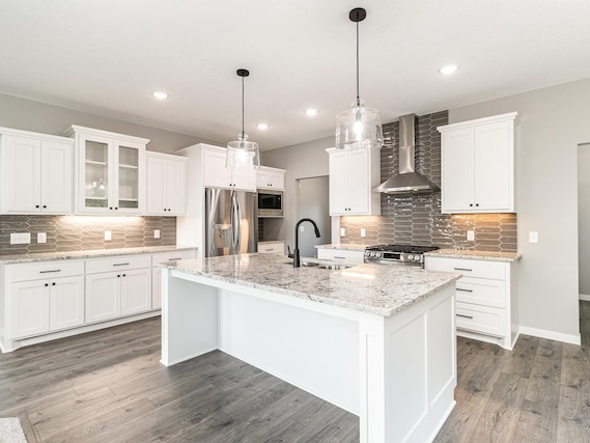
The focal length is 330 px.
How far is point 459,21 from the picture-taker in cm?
230

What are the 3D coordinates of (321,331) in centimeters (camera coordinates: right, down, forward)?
(18, 75, 226)

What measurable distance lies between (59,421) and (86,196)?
2.55 m

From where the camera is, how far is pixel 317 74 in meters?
3.12

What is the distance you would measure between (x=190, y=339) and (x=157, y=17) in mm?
2545

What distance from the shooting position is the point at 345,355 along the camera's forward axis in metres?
2.14

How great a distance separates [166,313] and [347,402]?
63.6 inches

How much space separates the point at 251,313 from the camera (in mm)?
2788

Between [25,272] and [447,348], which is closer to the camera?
[447,348]

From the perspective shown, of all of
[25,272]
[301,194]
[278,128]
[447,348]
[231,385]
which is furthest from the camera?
[301,194]

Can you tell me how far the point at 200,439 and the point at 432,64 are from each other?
335 centimetres

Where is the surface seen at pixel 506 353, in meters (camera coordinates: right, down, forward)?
(2.00, 1.24, 3.12)

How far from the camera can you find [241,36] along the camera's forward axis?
2487mm

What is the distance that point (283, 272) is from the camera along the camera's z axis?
2275mm

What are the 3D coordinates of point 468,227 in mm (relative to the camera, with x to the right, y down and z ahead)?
(2103, 76, 4016)

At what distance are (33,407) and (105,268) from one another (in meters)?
1.76

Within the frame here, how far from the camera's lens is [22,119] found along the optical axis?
3631mm

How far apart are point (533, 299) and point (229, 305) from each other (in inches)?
128

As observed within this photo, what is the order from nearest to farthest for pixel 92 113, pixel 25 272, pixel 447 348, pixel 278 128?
pixel 447 348 → pixel 25 272 → pixel 92 113 → pixel 278 128

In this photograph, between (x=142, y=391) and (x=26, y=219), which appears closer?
(x=142, y=391)

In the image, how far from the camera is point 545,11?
2.20 m

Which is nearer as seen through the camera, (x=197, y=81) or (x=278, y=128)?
(x=197, y=81)

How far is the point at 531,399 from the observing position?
2305 millimetres
